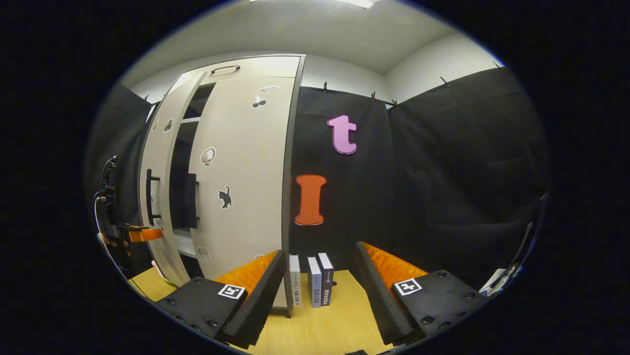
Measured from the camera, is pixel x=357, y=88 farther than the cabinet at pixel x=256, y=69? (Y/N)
Y

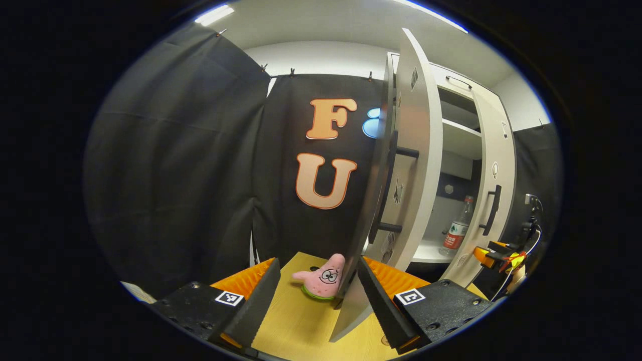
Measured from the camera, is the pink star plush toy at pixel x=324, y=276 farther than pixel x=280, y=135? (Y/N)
N

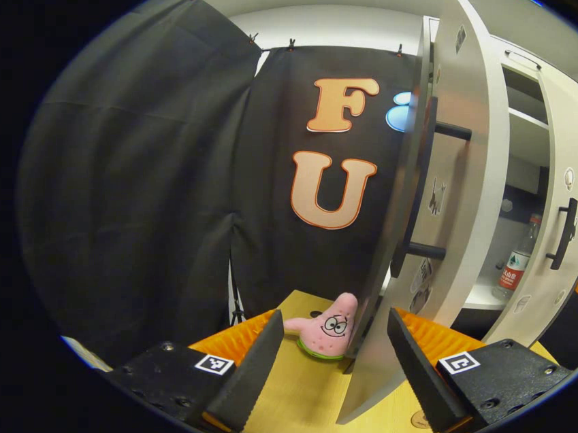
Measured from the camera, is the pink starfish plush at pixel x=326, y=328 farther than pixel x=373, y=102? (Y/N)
N

